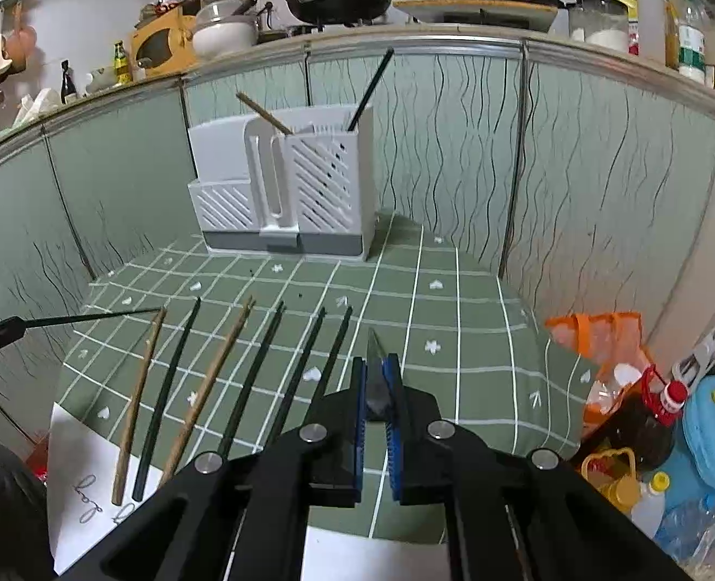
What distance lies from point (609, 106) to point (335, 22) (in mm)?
775

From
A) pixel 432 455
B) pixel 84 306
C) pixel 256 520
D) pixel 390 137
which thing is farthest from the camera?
pixel 390 137

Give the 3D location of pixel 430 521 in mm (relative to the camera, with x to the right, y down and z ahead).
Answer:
(45, 149, 174)

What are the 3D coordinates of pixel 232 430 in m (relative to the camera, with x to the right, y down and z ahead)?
(-0.099, 0.110, 0.235)

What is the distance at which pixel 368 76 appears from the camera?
22.66 inches

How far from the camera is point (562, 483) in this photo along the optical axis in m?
0.055

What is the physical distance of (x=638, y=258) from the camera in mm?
513

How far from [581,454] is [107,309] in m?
0.763

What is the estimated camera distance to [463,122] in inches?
21.89

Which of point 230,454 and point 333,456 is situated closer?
point 333,456

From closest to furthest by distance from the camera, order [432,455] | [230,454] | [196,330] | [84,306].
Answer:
[432,455] < [230,454] < [196,330] < [84,306]

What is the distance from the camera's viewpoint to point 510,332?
29.2cm

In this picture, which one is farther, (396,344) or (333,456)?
(396,344)

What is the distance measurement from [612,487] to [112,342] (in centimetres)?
61.6

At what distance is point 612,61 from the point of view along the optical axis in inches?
13.47

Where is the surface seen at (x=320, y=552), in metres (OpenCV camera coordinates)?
(-0.025, 0.164, 0.161)

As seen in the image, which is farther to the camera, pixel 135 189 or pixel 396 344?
pixel 135 189

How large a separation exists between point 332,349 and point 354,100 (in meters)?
0.552

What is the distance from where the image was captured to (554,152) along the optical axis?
49.5 cm

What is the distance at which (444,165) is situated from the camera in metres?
0.623

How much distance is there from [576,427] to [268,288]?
14.82 inches

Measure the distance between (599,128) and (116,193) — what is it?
1100mm

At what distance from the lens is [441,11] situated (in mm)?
595
